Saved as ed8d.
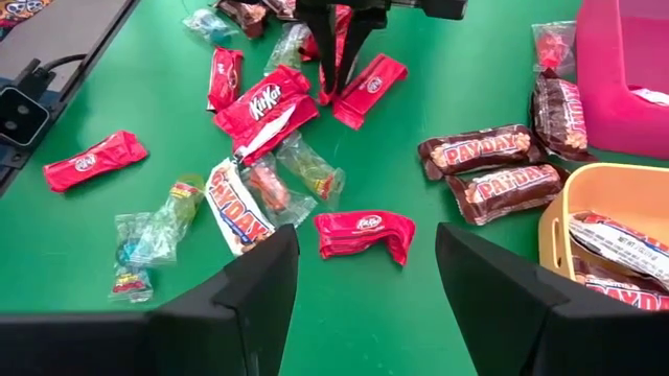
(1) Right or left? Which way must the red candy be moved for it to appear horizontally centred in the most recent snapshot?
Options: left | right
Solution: right
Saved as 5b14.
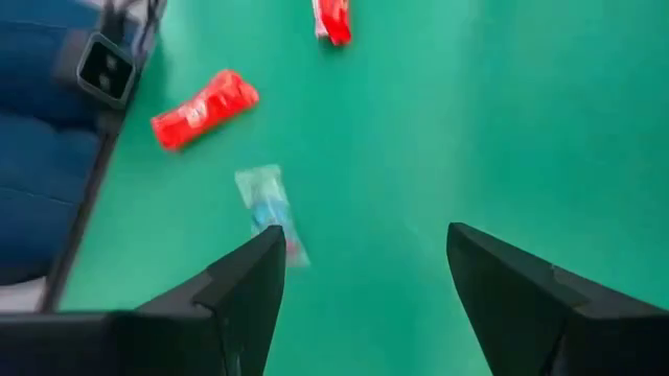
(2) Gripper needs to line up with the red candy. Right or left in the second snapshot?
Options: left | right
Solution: left
